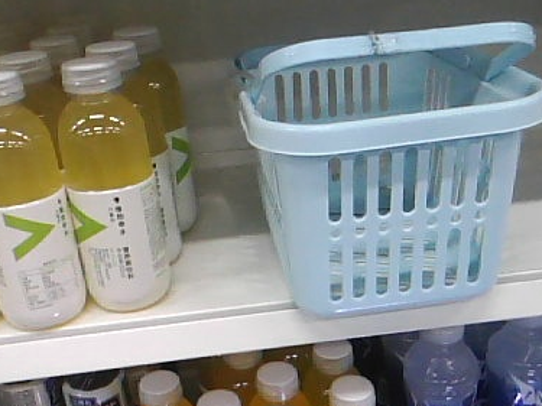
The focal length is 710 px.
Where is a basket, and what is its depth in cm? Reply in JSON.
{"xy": [386, 226], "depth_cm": 48.2}
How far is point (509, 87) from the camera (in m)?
0.501
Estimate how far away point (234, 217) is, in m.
0.710
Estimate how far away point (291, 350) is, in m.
0.708
